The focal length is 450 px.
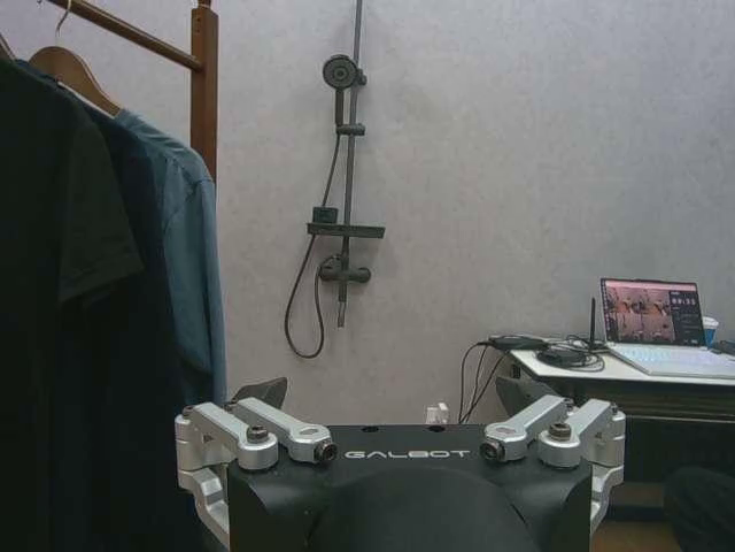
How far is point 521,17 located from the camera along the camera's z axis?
1623 mm

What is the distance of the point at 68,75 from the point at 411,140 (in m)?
1.230

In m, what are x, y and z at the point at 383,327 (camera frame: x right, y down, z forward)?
(0.052, 0.173, 1.733)

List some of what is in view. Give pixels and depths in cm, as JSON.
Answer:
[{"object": "rack post", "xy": [204, 81], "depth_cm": 85.1}, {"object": "garment", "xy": [186, 265], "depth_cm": 57.8}]

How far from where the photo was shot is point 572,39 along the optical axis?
5.345 feet

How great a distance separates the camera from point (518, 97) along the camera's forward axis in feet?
5.412

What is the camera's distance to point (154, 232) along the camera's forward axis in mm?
518

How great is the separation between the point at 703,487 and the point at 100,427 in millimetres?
1289

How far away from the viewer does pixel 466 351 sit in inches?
68.28

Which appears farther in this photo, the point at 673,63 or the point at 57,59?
the point at 673,63

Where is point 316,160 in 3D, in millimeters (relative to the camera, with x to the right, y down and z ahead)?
(-196, -448, 1672)

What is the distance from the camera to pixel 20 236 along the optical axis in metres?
0.458

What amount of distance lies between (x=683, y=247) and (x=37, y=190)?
77.61 inches

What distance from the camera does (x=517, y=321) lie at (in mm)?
1730

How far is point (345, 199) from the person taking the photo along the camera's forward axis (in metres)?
1.684

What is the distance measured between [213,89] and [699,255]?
5.861 ft

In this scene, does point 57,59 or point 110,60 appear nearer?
point 57,59

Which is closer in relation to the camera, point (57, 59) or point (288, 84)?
point (57, 59)
